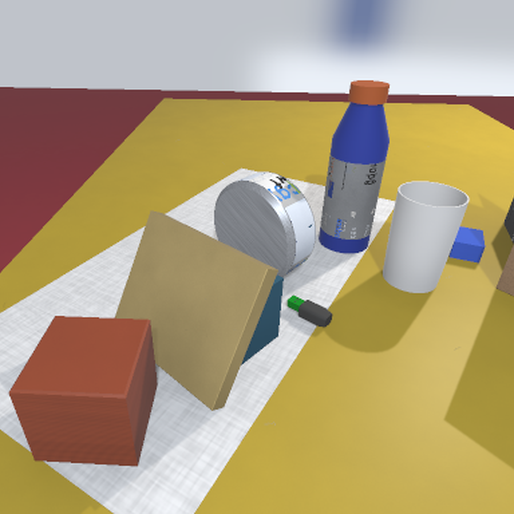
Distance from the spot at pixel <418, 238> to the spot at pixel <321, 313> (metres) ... 0.09
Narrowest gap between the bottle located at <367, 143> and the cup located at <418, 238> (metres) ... 0.03
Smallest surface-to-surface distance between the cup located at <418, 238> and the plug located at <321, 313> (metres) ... 0.08
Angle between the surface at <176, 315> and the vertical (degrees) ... 29
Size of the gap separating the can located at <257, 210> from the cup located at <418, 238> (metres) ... 0.06
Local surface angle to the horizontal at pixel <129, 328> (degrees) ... 0
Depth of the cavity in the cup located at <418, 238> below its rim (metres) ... 0.07
